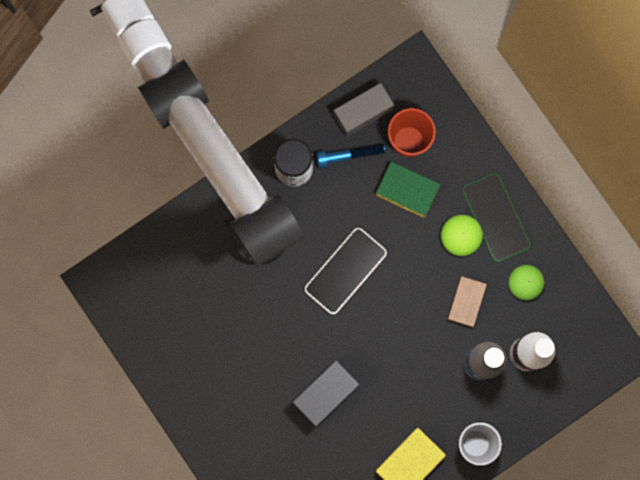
Give an estimate of the distance between the cup @ 411,132 and the phone @ 496,217. (Unit: feet) Tell me briefly. Answer: The cup @ 411,132 and the phone @ 496,217 are 0.7 ft apart.
From this vantage point, how far off is the can @ 293,162 in feet? Tell me briefly. Answer: The depth of the can @ 293,162 is 9.5 ft.
How far does the camera sit from the bottle @ 484,361 in feet? Tell me briefly. Answer: Looking through the camera, the bottle @ 484,361 is about 9.1 ft away.
